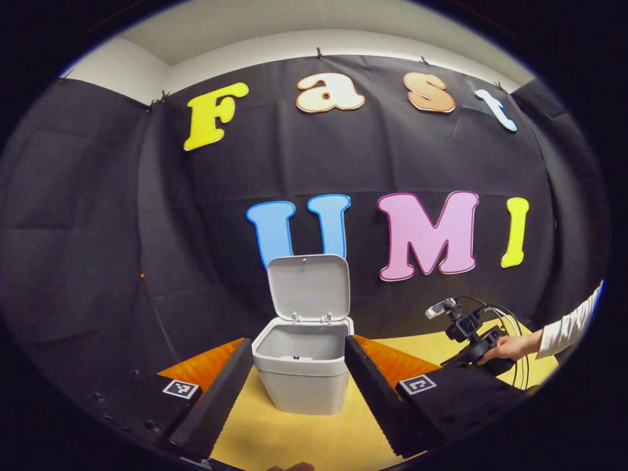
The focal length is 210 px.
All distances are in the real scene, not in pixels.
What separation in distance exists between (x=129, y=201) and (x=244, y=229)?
47.9cm

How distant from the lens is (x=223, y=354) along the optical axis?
101 mm

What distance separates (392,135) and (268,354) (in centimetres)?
79.3

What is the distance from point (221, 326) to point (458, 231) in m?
1.024

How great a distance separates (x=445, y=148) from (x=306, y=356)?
885 millimetres

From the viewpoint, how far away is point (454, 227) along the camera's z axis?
23.07 inches

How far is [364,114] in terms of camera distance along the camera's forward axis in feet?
1.873

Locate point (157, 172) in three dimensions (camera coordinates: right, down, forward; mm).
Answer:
(-627, -301, 639)

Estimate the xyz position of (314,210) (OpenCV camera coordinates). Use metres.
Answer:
(0.004, -0.086, 0.644)

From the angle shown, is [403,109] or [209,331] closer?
[403,109]

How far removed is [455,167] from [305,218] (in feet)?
1.817

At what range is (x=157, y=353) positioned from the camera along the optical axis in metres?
0.506

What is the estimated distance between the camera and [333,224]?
25.32 inches

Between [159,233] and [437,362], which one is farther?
[159,233]

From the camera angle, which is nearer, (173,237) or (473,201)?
(473,201)

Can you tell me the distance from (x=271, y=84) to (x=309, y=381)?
1036mm

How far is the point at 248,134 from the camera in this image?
0.641 meters

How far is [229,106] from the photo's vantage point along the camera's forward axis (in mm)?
614

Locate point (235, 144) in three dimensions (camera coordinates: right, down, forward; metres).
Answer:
(-0.277, -0.378, 0.652)

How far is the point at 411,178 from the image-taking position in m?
0.585

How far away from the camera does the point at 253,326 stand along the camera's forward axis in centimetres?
77.0
